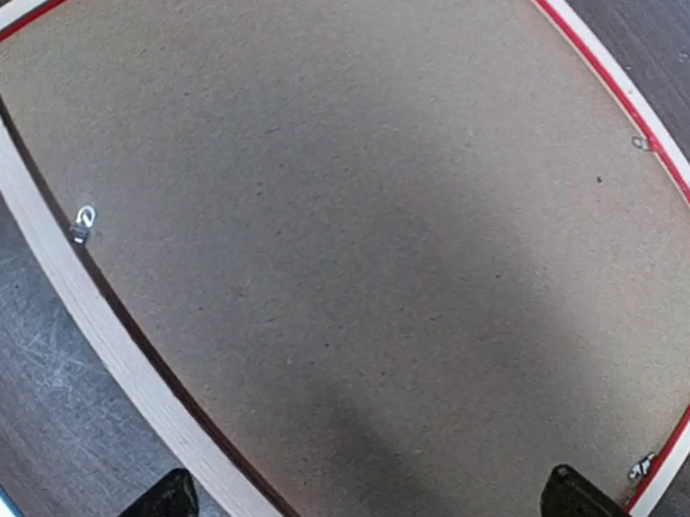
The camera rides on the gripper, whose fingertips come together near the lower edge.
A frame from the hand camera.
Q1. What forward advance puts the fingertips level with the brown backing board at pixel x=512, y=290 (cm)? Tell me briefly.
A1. Roughly 13.3 cm.

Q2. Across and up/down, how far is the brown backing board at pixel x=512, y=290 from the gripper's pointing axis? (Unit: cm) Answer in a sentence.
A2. The gripper should go 7.0 cm to the right and 2.2 cm down.

